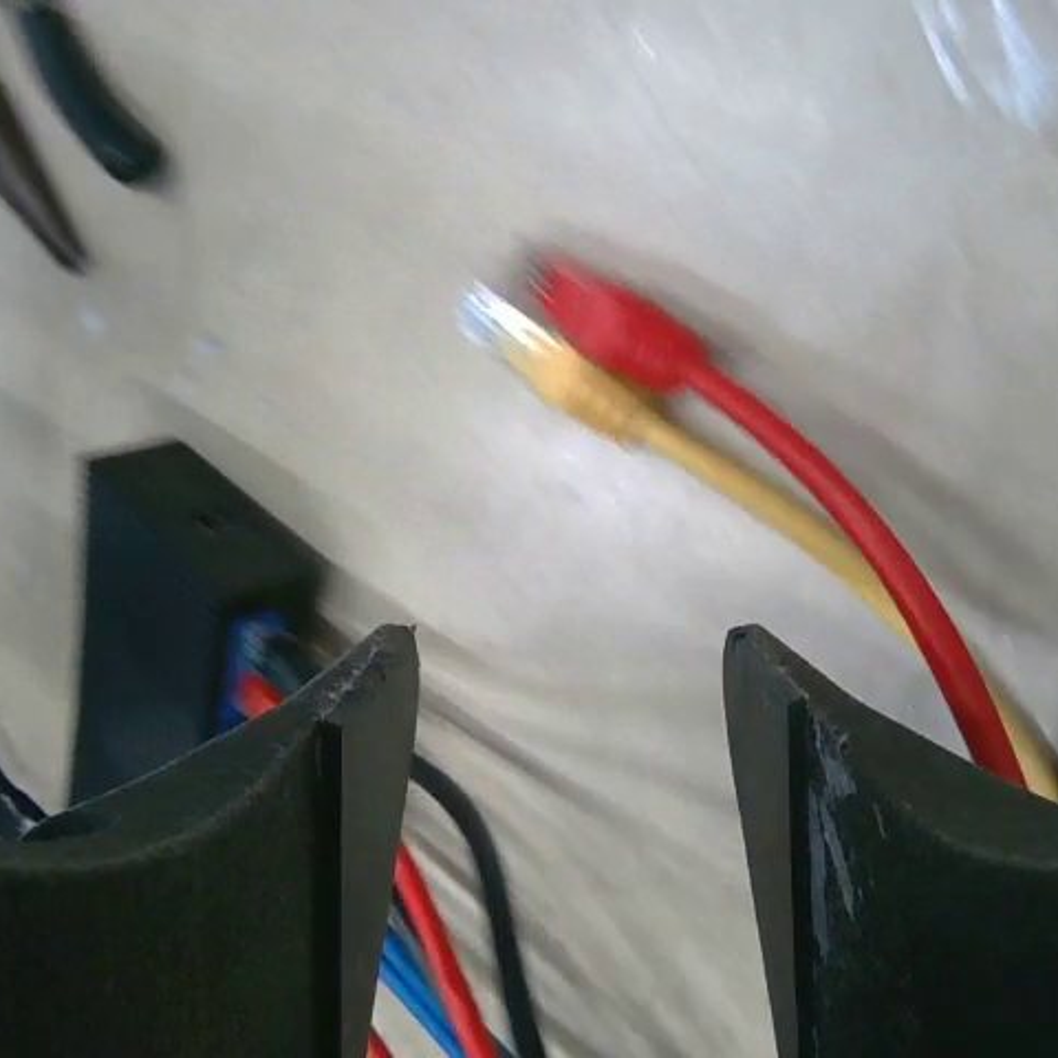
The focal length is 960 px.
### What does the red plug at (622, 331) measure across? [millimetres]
13

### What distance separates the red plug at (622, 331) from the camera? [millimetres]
167

